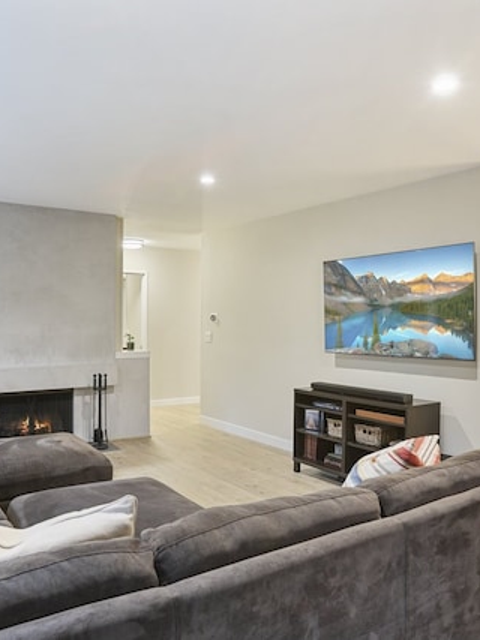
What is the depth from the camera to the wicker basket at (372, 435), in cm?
434.4
